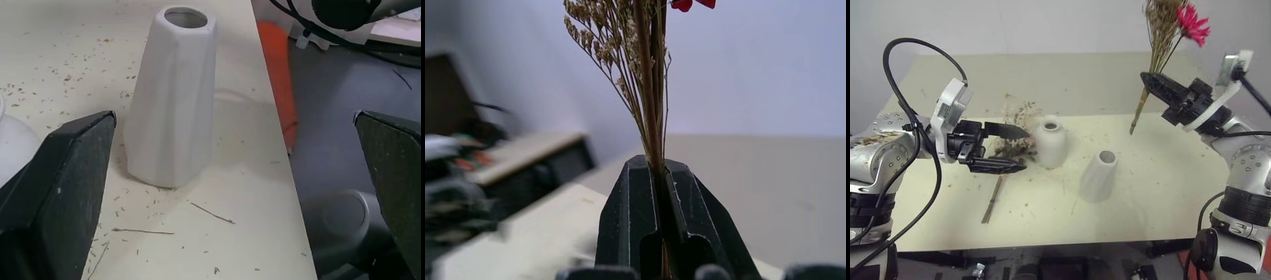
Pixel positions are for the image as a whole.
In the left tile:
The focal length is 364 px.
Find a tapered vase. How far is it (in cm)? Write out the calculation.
Pixel: (171, 101)
Edges: (133, 93), (213, 97)
Size in the image = sqrt((213 - 133)**2 + (97 - 93)**2) = 80 px
Physical size ~ 5.8 cm
Depth = focal length * physical size / size in the image = 364 * 5.8 / 80 = 26.4 cm
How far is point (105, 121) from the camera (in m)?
0.097
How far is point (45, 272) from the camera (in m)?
0.063
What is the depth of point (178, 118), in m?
0.259
